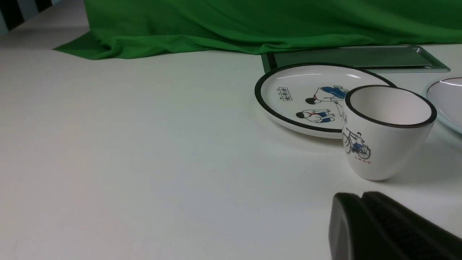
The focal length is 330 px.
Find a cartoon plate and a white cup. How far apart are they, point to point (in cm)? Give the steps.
Cartoon plate: pixel (302, 90), depth ≈ 47.2 cm
White cup: pixel (388, 115), depth ≈ 32.9 cm
Gap in the image plane ≈ 7.1 cm
Depth gap = 47.2 - 32.9 = 14.3 cm
Straight-line distance = √(gap in the image plane² + depth gap²) = √(7.1² + 14.3²) = 16.0 cm
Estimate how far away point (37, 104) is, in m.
0.466
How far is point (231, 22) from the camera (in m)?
0.601
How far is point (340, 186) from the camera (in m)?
0.323
